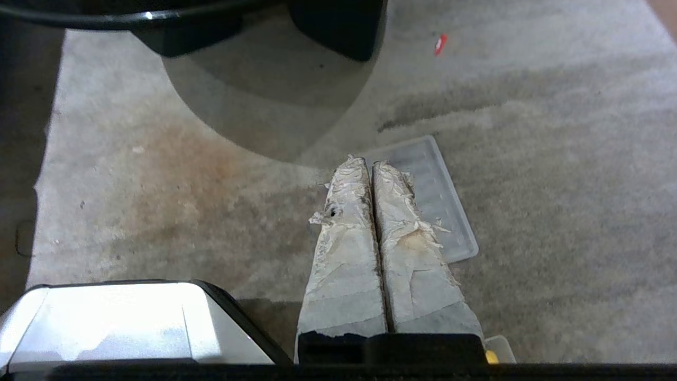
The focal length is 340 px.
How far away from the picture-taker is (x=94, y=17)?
34.3cm

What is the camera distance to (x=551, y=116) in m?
0.748

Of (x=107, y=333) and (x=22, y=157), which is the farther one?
(x=22, y=157)

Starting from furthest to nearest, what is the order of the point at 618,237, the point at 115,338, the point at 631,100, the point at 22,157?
the point at 22,157, the point at 631,100, the point at 618,237, the point at 115,338

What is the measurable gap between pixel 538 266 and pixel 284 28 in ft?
2.689

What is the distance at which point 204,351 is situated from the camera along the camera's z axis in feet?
1.342

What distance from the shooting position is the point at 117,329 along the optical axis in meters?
0.426

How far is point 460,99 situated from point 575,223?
35.3cm

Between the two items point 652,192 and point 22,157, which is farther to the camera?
point 22,157

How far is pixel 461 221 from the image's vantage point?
2.249 ft

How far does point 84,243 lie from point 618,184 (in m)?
1.135

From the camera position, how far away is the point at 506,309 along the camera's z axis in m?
0.626

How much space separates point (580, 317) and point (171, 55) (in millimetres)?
1090

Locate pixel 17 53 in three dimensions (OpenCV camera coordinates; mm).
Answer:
(-900, -393, 946)

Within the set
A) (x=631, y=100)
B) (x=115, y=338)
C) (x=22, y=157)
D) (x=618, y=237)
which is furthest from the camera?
(x=22, y=157)

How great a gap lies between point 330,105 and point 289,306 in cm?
45.8

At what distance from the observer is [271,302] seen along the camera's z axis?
2.182ft

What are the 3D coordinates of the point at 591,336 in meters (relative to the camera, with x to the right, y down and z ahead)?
(0.449, 0.255, 0.602)

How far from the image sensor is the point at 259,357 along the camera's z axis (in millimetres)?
402

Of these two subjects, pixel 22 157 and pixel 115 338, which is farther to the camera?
pixel 22 157

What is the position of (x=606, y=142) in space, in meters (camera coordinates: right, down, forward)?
(0.569, -0.110, 0.719)

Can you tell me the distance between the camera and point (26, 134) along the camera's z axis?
85.0 centimetres

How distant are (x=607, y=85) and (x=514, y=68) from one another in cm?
20.6
